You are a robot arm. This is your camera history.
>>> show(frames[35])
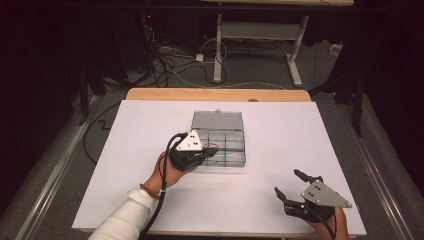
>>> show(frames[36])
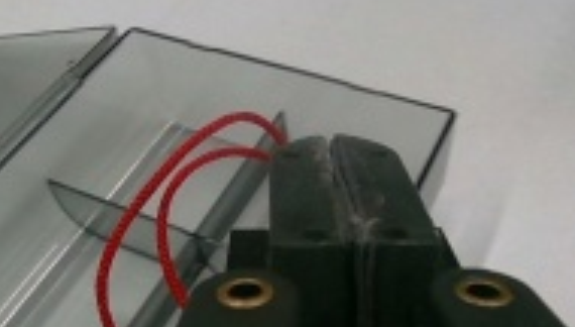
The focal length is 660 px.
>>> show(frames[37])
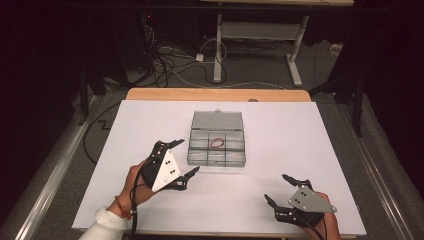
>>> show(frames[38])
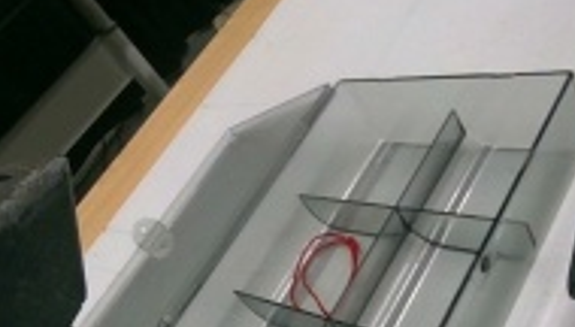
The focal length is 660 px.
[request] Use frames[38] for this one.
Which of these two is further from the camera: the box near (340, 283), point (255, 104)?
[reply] point (255, 104)
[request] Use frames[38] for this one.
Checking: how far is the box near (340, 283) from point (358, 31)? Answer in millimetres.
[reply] 230
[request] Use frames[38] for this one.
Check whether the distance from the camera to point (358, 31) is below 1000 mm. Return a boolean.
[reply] True
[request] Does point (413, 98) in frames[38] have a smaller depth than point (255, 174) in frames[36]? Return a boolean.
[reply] False
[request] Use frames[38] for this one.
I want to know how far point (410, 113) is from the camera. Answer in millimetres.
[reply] 328
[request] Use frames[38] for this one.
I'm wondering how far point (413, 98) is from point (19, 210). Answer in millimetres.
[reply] 256
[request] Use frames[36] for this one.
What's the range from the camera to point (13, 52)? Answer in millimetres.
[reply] 319
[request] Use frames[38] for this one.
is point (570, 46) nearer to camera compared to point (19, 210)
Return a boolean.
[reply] False
